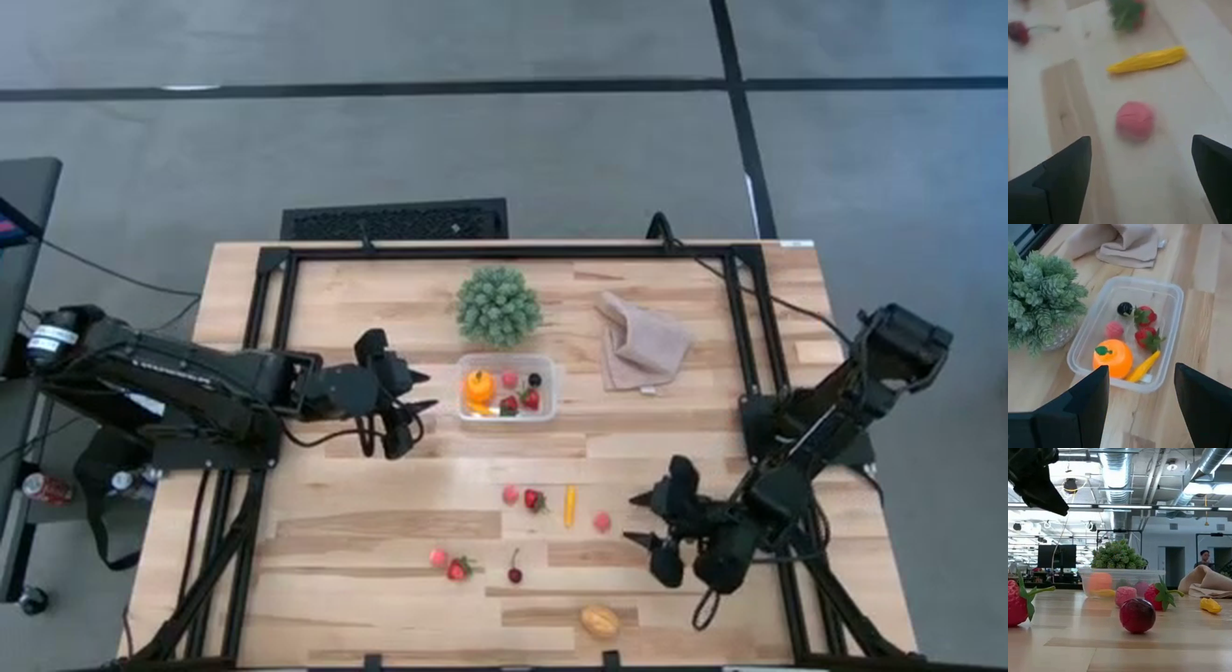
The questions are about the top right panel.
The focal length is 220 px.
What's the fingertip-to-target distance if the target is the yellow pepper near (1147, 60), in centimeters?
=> approx. 9.2 cm
